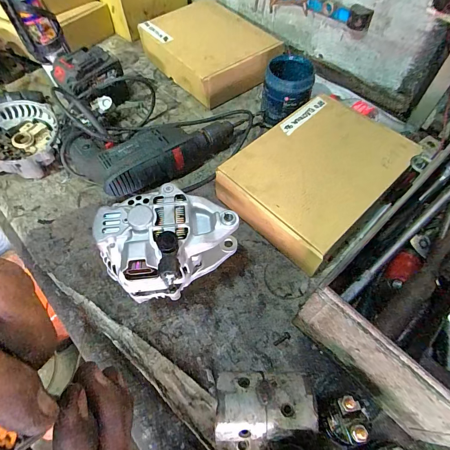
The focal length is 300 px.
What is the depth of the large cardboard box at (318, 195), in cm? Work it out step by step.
Opposite edges: (364, 115), (261, 235)
Real size: about 25.8 cm
Apparent size = sqrt((364 - 261)^2 + (235 - 115)^2) = 158 px
Distance = focal length * real size / apparent size = 300 * 25.8 / 158 = 49.0 cm
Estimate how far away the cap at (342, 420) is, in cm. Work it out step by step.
Opposite edges: (348, 394), (348, 447)
Real size: about 5.4 cm
Apparent size = 447 - 394 = 53 px
Distance = focal length * real size / apparent size = 300 * 5.4 / 53 = 30.6 cm
